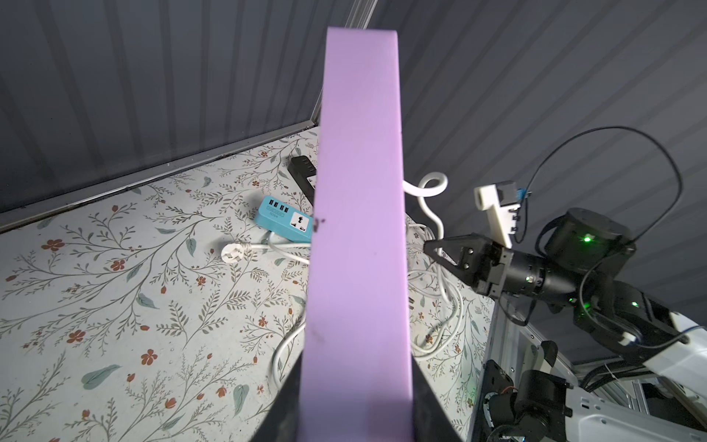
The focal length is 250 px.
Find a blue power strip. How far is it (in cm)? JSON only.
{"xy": [278, 217], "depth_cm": 46.9}
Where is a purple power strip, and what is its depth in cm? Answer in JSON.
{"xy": [357, 376], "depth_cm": 6.9}
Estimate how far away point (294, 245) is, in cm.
49.2
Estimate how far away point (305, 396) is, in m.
0.068
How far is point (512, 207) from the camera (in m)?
0.337
